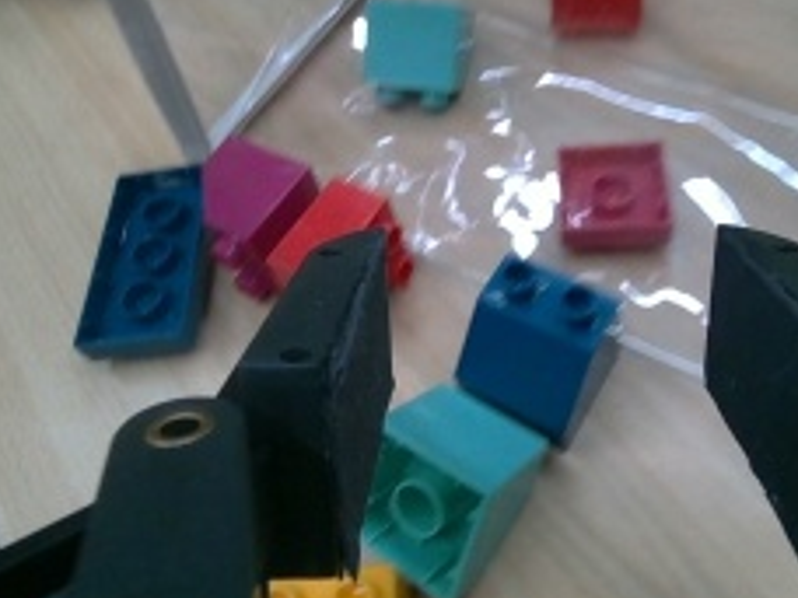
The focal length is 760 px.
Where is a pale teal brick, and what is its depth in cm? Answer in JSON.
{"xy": [418, 43], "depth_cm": 25.2}
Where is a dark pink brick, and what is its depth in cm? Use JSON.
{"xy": [614, 190], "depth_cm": 22.4}
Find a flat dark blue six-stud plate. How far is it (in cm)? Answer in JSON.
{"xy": [148, 260], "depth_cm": 23.3}
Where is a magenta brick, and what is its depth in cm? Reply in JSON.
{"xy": [257, 197], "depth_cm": 21.1}
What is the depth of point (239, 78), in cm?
28.9
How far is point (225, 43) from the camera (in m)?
0.303
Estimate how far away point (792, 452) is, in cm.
8.0
